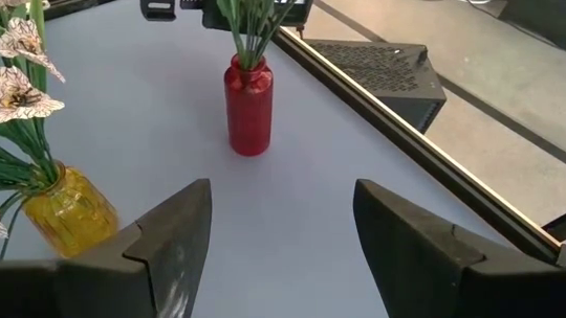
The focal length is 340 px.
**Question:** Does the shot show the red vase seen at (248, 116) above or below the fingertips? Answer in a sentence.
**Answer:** The red vase seen at (248, 116) appears above the fingertips in the shot.

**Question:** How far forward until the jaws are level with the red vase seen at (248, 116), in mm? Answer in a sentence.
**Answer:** To be level with the red vase seen at (248, 116), the gripper must still advance 256 mm.

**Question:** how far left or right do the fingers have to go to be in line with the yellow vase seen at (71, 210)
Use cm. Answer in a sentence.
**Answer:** In the left-right direction, the yellow vase seen at (71, 210) is displaced from the claw by 17.0 cm to the left.

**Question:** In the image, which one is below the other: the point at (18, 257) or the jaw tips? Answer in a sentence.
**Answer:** The point at (18, 257) appears below the jaw tips in the image.

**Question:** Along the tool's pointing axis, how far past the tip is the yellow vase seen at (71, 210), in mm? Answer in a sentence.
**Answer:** Along where the gripper points, the separation between its tips and the yellow vase seen at (71, 210) is 160 mm.

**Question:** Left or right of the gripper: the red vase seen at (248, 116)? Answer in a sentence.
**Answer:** With respect to the fingers, the red vase seen at (248, 116) is located on the left.

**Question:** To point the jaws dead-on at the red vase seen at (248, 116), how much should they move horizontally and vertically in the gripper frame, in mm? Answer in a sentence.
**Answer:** The alignment correction needed for the red vase seen at (248, 116) in the end effector's frame is 14 mm to the left and 51 mm down.

